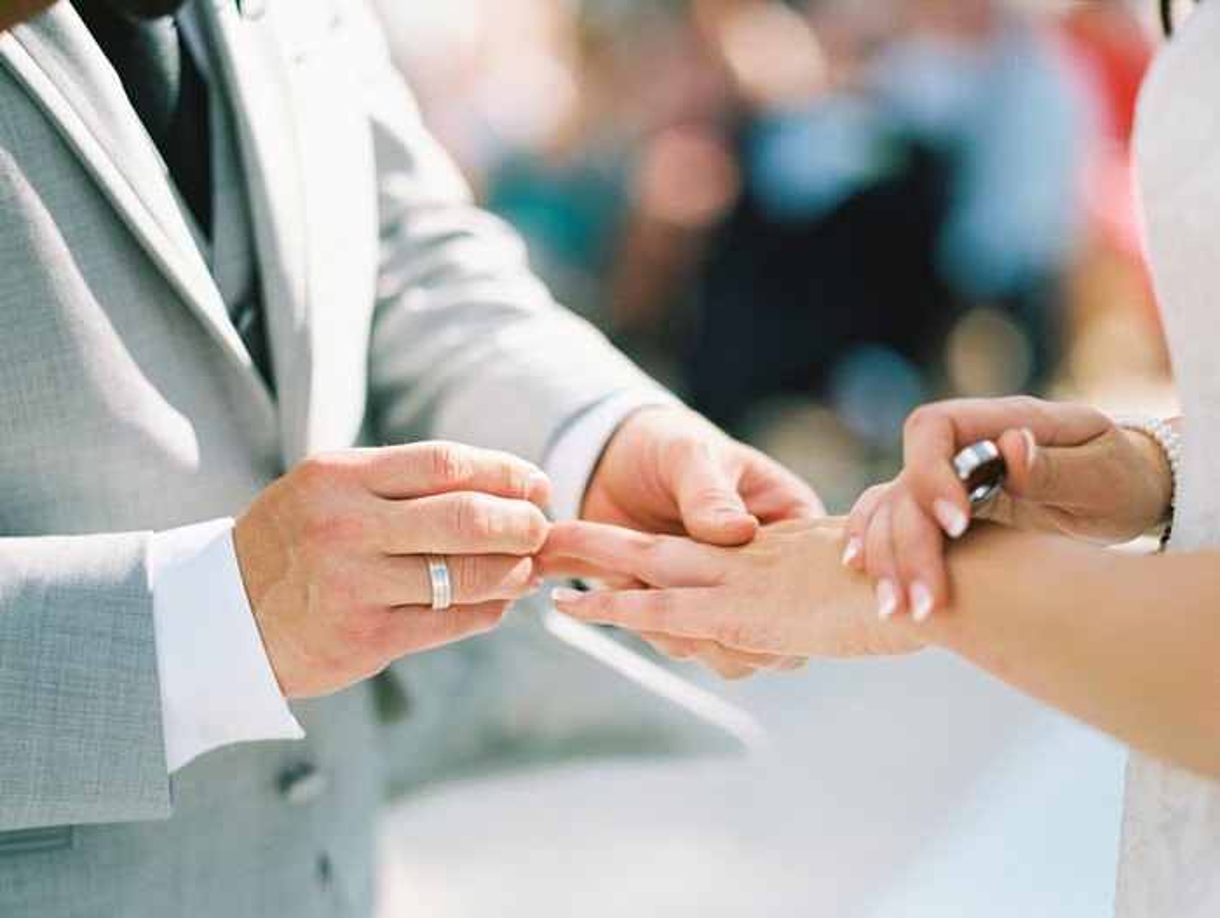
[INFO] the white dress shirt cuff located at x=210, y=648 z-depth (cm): 67.3
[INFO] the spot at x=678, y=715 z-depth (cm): 87.5
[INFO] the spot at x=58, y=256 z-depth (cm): 67.8
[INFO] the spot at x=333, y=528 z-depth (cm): 67.1
